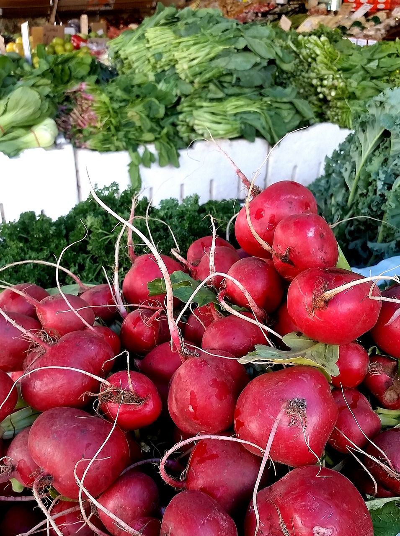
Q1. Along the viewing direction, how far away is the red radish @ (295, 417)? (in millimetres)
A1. 241 mm

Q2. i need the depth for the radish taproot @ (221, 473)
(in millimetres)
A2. 250 mm

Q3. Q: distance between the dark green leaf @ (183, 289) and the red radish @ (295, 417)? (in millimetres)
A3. 109 mm

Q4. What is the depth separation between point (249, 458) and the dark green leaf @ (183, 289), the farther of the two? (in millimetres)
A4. 67 mm

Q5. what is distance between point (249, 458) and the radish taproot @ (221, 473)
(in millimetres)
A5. 15 mm

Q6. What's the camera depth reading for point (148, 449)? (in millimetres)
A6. 287 mm

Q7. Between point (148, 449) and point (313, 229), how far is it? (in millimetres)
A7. 141 mm

